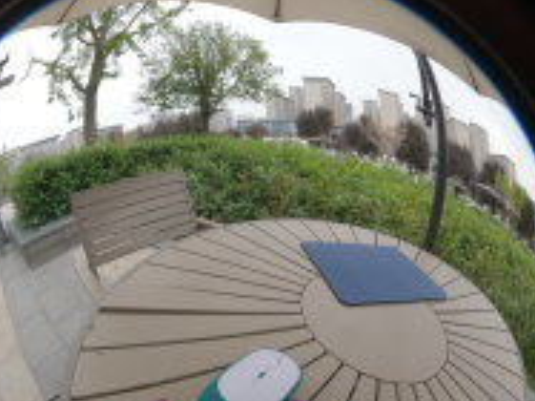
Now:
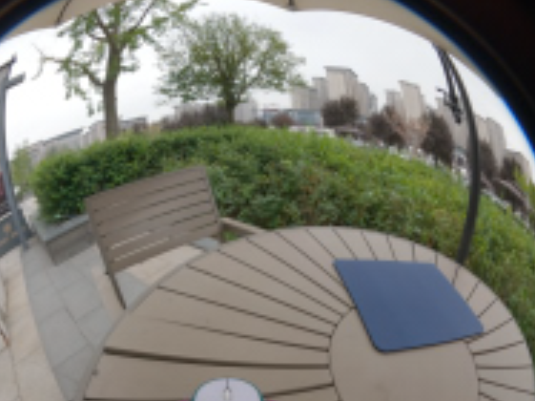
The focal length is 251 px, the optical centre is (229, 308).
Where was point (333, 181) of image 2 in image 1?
[303, 187]
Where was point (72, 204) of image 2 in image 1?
[49, 210]
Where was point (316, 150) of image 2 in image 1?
[287, 158]
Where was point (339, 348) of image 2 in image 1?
[308, 301]
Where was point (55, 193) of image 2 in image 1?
[34, 198]
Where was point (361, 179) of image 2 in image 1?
[331, 184]
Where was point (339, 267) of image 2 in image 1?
[305, 246]
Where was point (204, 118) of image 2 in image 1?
[178, 128]
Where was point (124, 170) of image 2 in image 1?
[101, 176]
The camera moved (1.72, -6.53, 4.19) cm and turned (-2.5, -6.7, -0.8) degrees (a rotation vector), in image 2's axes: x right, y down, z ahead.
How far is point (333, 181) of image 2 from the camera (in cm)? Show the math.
Match in image 1: (303, 187)
Lens distortion: too large to triangulate
Depth by eye ~ 152.8 cm
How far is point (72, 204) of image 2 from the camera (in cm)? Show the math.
Match in image 1: (49, 210)
Lens distortion: too large to triangulate
Depth by eye ~ 230.4 cm
